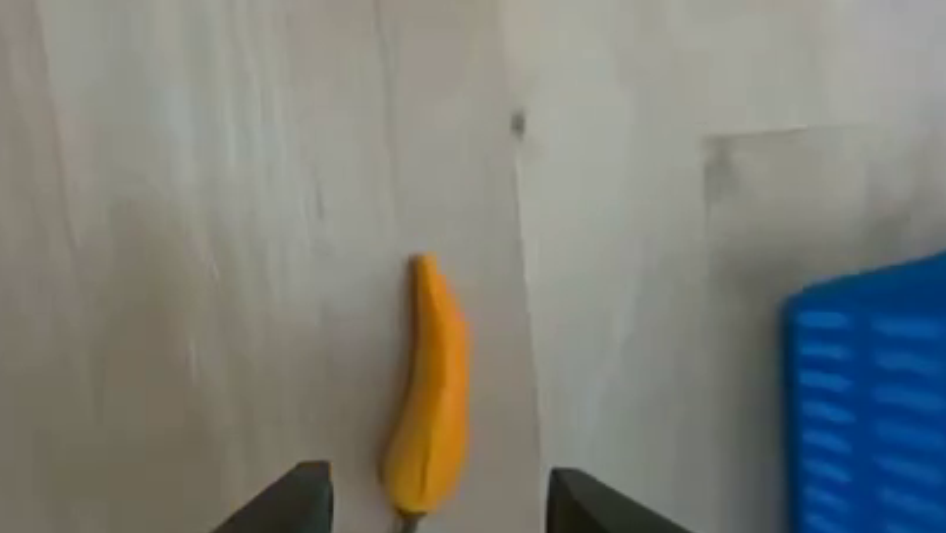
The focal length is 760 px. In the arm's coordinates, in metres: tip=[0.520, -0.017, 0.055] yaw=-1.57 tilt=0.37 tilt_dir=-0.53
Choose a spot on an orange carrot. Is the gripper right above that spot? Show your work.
Orange carrot: pixel (430, 414)
Going straight down, the gripper lands at: (373, 438)
Offset right in the image: about 0.009 m
Offset up in the image: about 0.006 m
Image right, in the arm's axes = (cos(yaw), sin(yaw)) = (cos(-1.57), sin(-1.57)) = (0.001, -1.000)
Image up, in the arm's axes = (-sin(yaw), cos(yaw)) = (1.000, 0.001)
Move = offset right * image right + offset up * image up = 0.009 * (0.001, -1.000) + 0.006 * (1.000, 0.001) = (0.006, -0.009) m
Target = tip + move = (0.520, -0.017) + (0.006, -0.009) = (0.526, -0.026) m
Length of the move = sqrt(0.006^2 + (-0.009)^2) = 0.011 m
Lined up (within 0.02 m)? 0.011 < 0.02, so yes
